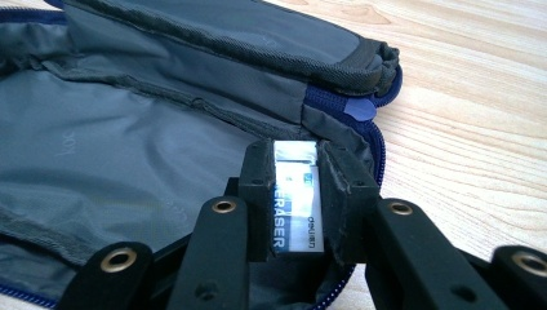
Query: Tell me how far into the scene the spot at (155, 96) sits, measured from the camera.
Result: About 16.4 cm from the camera.
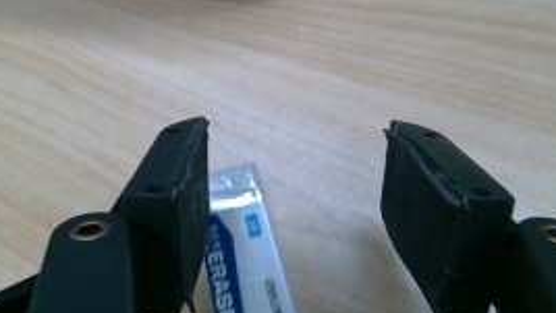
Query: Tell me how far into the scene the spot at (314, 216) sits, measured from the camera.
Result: About 12.1 cm from the camera.
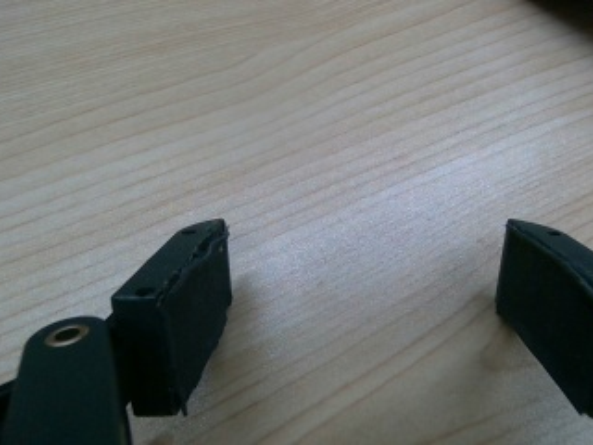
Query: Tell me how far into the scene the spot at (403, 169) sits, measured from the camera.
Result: About 12.7 cm from the camera.
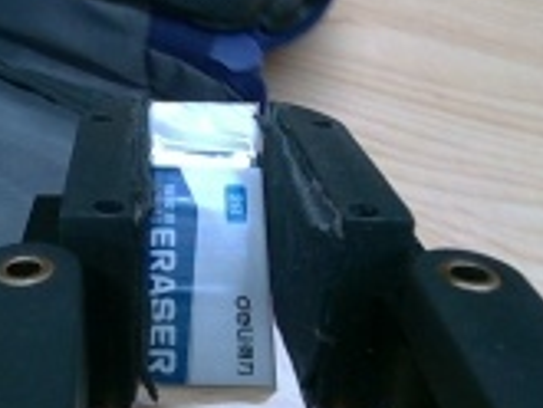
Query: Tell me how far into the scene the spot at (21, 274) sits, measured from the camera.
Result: About 7.1 cm from the camera.
